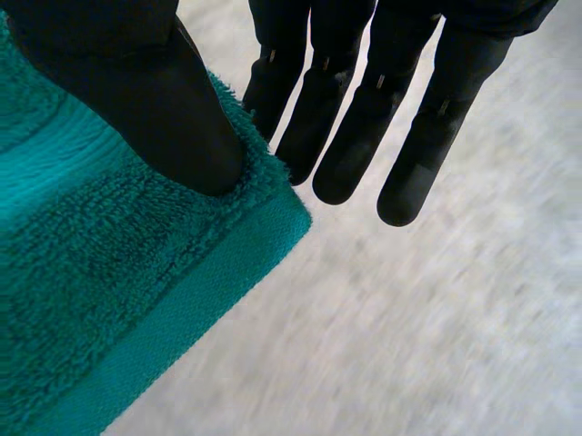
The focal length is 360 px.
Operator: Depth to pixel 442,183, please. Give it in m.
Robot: 0.635 m
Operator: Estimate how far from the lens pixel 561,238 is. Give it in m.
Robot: 0.662 m
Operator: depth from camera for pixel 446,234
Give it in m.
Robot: 0.610 m
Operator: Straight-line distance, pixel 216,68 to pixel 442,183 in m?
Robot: 0.436 m
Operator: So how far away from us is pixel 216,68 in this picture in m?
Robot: 0.589 m
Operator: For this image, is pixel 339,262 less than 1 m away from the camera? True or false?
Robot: True
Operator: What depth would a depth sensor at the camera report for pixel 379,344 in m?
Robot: 0.533 m
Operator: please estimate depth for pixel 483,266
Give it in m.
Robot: 0.609 m
